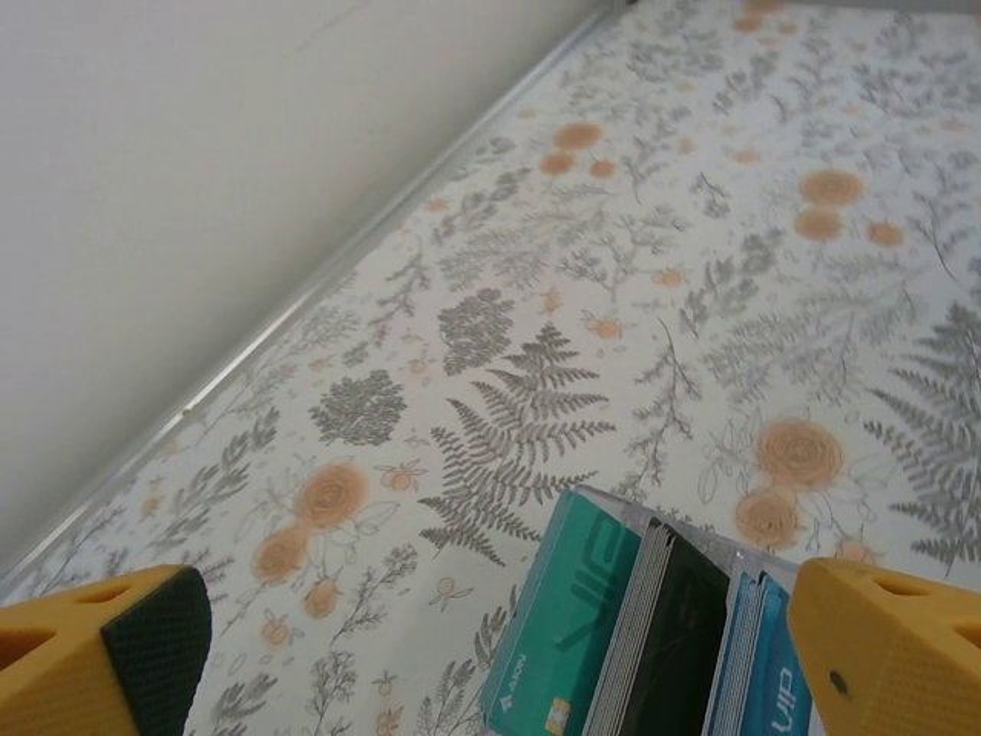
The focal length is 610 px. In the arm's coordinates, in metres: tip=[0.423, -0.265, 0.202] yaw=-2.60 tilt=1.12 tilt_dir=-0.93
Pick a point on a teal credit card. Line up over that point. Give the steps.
Teal credit card: pixel (546, 666)
Where the gripper would land: (580, 722)
Gap right in the image ~ -0.010 m
Gap up in the image ~ 0.018 m
Image right, in the arm's axes = (cos(yaw), sin(yaw)) = (cos(-2.60), sin(-2.60)) = (-0.857, -0.516)
Image up, in the arm's axes = (-sin(yaw), cos(yaw)) = (0.516, -0.857)
Move = gap right * image right + gap up * image up = -0.010 * (-0.857, -0.516) + 0.018 * (0.516, -0.857) = (0.018, -0.010) m
Goal = tip + move = (0.423, -0.265) + (0.018, -0.010) = (0.441, -0.275) m
Distance to move = sqrt(0.018**2 + (-0.010)**2) = 0.021 m
Lined up to begin with (within 0.02 m)? 0.021 >= 0.02, so no
